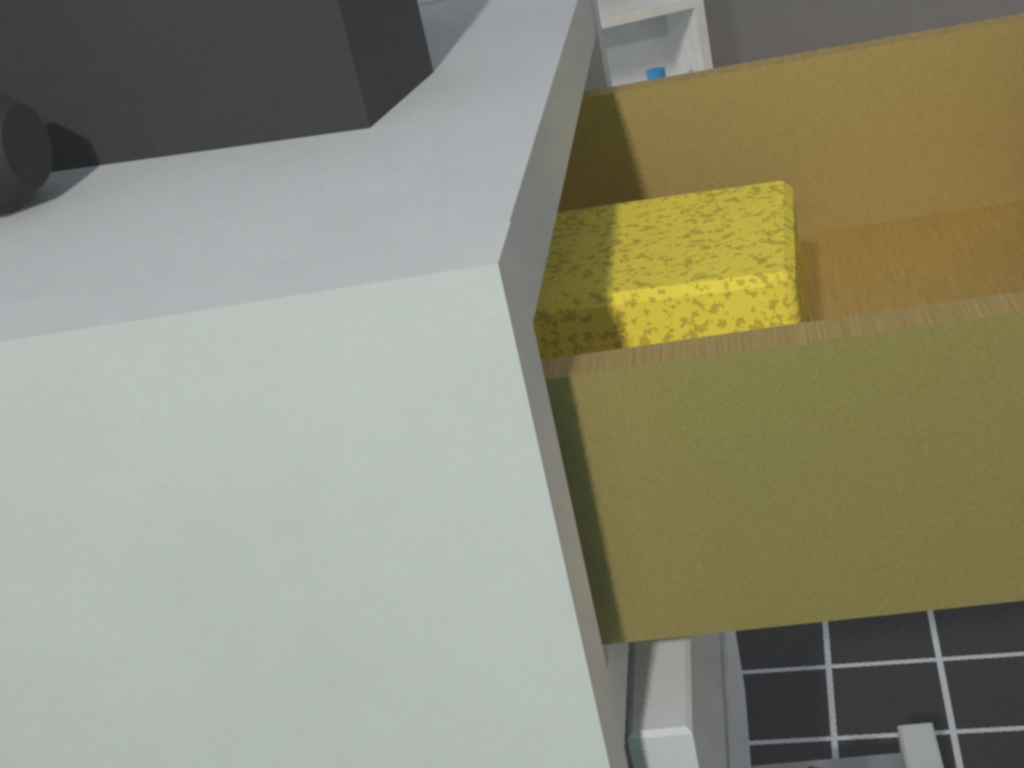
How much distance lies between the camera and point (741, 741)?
0.418 metres

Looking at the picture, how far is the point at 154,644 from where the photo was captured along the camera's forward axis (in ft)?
0.735

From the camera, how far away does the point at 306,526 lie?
0.692ft

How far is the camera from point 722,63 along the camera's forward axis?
411.7 centimetres

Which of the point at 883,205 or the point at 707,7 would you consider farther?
the point at 707,7

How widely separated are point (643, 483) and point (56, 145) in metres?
0.153

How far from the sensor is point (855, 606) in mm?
240

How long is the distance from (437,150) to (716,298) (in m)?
0.066

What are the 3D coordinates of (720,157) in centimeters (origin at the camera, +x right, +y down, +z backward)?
(6.0, -6.5, -39.6)

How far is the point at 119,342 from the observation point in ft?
0.657

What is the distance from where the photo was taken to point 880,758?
1.613 feet

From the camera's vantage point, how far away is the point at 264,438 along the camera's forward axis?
20.5cm

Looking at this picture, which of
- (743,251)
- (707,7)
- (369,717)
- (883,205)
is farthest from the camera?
(707,7)

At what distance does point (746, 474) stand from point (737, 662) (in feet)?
0.812

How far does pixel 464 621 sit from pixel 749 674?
473 mm

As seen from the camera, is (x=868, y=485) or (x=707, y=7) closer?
(x=868, y=485)

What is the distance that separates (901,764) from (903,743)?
0.038 feet

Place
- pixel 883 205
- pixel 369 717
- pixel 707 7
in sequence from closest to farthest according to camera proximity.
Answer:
pixel 369 717
pixel 883 205
pixel 707 7

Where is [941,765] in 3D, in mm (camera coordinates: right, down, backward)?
(145, 129, -467)

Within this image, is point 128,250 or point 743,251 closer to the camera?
point 128,250

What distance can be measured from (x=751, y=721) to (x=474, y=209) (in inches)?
18.43

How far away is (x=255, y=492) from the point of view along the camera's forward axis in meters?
0.209

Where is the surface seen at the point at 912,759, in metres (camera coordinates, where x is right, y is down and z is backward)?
(0.137, 0.128, -0.472)
